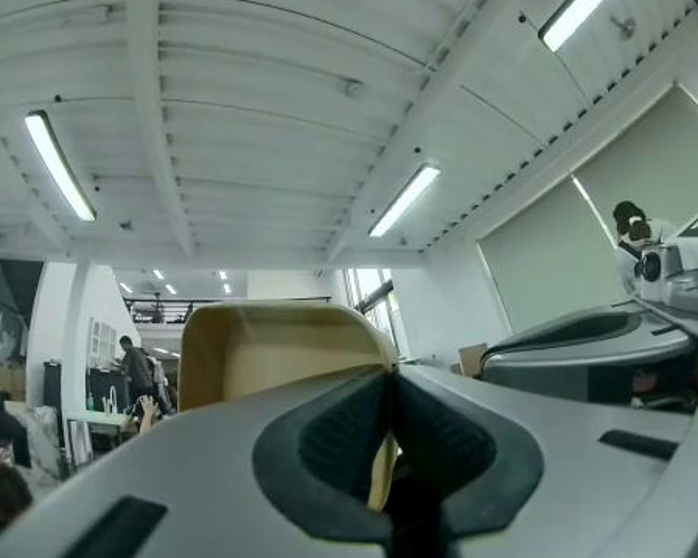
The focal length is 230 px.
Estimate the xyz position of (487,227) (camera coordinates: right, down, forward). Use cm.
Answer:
(234.5, -85.4, 348.0)

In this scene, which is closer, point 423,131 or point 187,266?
point 423,131

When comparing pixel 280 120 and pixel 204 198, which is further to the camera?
pixel 204 198

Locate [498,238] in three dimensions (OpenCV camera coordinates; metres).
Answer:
(2.541, -0.663, 3.455)

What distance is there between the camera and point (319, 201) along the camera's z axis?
3.081 metres

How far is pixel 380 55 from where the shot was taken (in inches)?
54.01

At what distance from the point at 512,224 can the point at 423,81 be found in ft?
9.034

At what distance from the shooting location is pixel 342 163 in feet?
8.213

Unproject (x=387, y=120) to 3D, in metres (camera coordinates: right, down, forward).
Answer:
(0.344, -1.572, 1.990)

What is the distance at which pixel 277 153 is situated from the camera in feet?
7.329

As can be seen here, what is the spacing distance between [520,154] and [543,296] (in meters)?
2.186

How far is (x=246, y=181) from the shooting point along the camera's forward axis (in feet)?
8.297

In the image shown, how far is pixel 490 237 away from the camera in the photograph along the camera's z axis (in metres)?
3.584

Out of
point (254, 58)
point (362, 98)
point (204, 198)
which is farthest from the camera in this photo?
point (204, 198)

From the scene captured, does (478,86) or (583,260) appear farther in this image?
(583,260)

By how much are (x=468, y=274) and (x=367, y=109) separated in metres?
3.312

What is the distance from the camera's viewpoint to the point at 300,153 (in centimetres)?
228.5

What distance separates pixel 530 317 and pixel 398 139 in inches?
131.57

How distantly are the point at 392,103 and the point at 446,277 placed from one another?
135.45 inches

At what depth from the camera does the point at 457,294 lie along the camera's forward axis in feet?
13.785

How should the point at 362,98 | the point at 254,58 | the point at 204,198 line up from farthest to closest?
the point at 204,198
the point at 362,98
the point at 254,58

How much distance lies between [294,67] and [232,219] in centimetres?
223.4

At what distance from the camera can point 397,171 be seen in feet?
8.741
